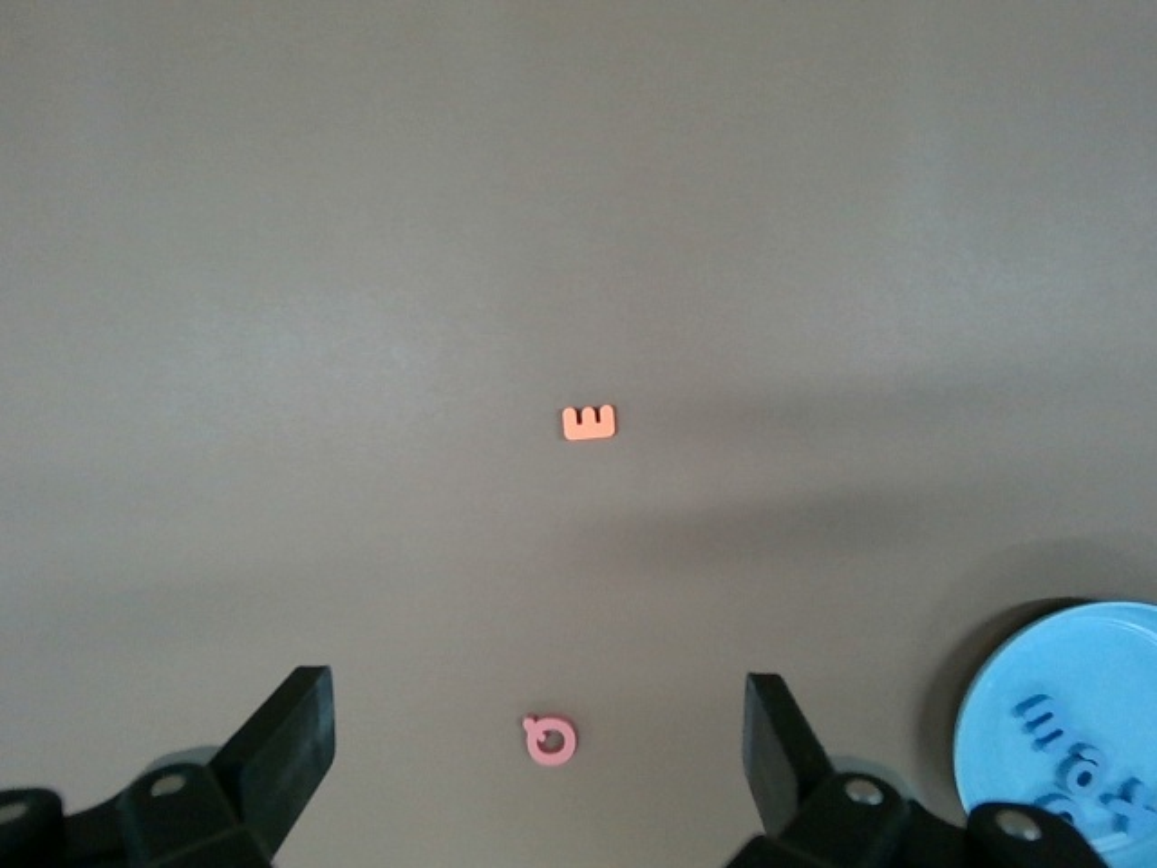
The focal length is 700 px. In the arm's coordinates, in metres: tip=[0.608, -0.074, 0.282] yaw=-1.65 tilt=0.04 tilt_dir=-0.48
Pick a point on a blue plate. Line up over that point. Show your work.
Blue plate: at (1034, 689)
Where the gripper would land: (562, 514)
Error right in the picture ≈ 0.312 m
Error up in the picture ≈ -0.125 m
Picture right, in the arm's axes = (cos(yaw), sin(yaw)) = (cos(-1.65), sin(-1.65)) = (-0.079, -0.997)
Picture up, in the arm's axes = (-sin(yaw), cos(yaw)) = (0.997, -0.079)
Move = error right × picture right + error up × picture up = 0.312 × (-0.079, -0.997) + (-0.125) × (0.997, -0.079) = (-0.149, -0.301) m
Target = tip + move = (0.608, -0.074) + (-0.149, -0.301) = (0.459, -0.375) m
Distance to move = √((-0.149)² + (-0.301)²) = 0.336 m
Lined up already (within 0.02 m)? 0.336 ≥ 0.02, so no
